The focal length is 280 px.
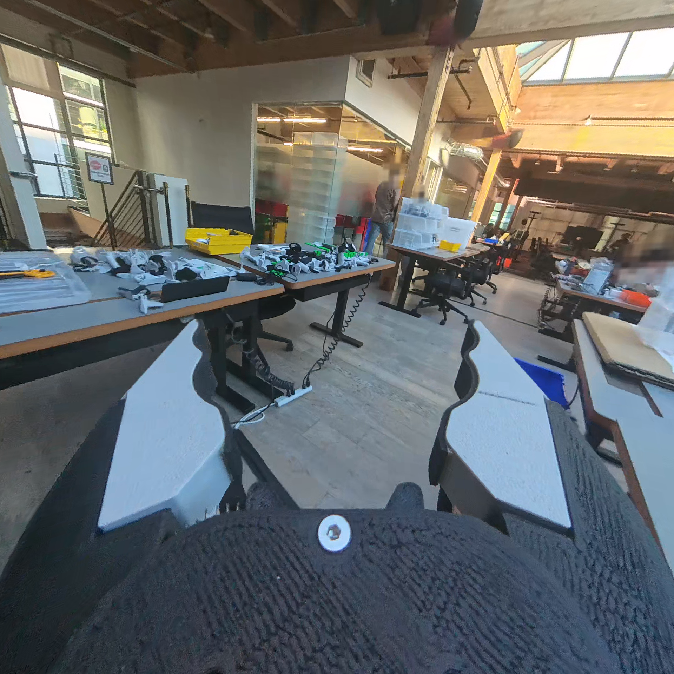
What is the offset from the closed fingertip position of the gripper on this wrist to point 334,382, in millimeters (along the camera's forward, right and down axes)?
(1837, -21, 336)

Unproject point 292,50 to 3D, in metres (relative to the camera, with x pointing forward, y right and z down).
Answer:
(4.192, -0.658, -4.244)

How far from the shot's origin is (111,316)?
0.789 meters

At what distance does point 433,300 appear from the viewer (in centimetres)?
371.2

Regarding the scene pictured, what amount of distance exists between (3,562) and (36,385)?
3.248 ft

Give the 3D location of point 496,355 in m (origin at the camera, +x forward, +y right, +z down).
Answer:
(0.100, 0.057, 0.007)

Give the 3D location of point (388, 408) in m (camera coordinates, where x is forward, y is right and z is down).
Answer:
(1.838, 0.337, 0.464)

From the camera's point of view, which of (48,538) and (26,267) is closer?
(48,538)

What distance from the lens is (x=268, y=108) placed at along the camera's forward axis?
4.888 m

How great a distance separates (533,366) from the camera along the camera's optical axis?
6.444 feet

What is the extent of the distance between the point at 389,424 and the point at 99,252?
5.353ft

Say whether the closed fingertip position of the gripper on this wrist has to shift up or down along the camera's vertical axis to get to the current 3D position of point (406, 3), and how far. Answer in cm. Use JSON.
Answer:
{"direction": "up", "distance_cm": 359.7}

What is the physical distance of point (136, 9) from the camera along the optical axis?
13.256ft

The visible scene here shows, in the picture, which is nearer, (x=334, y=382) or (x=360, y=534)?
(x=360, y=534)

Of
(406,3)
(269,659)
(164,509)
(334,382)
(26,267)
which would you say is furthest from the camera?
(406,3)

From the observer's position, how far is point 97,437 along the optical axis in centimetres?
7.2

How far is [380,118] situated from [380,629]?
608.6 centimetres

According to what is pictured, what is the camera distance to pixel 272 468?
1.310 m

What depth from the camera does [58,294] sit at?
2.755 feet

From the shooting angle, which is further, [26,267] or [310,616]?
[26,267]

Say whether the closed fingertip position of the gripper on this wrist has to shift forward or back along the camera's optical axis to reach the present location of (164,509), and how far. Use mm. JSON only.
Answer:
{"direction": "back", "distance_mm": 95}

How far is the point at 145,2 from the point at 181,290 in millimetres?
5656

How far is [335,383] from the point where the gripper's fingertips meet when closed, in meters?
1.871

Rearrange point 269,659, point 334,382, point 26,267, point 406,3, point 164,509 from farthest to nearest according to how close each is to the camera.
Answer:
point 406,3
point 334,382
point 26,267
point 164,509
point 269,659

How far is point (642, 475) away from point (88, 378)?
2.309 meters

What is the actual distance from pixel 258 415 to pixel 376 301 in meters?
2.610

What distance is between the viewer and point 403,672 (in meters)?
0.036
